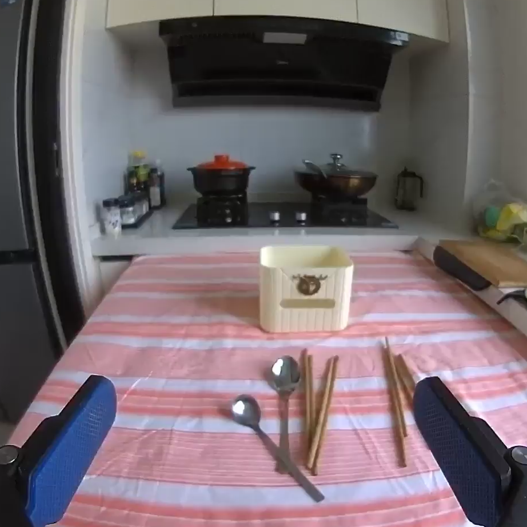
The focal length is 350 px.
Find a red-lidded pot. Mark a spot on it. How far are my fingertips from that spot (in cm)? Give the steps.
Where the fingertips would meet: pixel (262, 370), depth ≈ 13.1 cm
Red-lidded pot: pixel (220, 177), depth ≈ 119.2 cm
Ahead = object depth − fingertip depth = 119.2 − 13.1 = 106.1 cm
Right of the fingertips ≈ -14.9 cm
Down from the fingertips ≈ -38.7 cm
Total distance = √(ahead² + right² + down²) = √(106.1² + (-14.9)² + (-38.7)²) = 113.9 cm
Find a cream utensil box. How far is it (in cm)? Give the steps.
Location: (306, 283)
Opposite edges: (259, 289), (351, 289)
Apparent size = 351 − 259 = 92 px
Actual size ≈ 16.0 cm
Distance from the camera = focal length × actual size / apparent size = 350 × 16.0 / 92 = 60.9 cm
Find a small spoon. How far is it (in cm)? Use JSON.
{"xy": [245, 409], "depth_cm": 42.3}
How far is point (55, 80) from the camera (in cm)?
74.3
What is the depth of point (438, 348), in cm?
56.8
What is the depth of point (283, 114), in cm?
143.6
